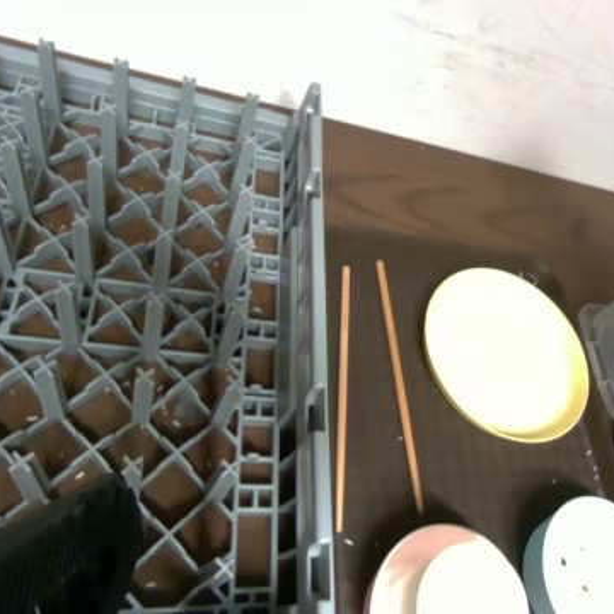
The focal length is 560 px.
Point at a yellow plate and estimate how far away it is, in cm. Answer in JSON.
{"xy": [502, 341], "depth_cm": 56.2}
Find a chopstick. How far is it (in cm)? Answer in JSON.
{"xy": [381, 270], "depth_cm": 54.7}
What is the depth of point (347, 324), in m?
0.50
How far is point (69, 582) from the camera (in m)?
0.08
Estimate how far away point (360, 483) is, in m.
0.44
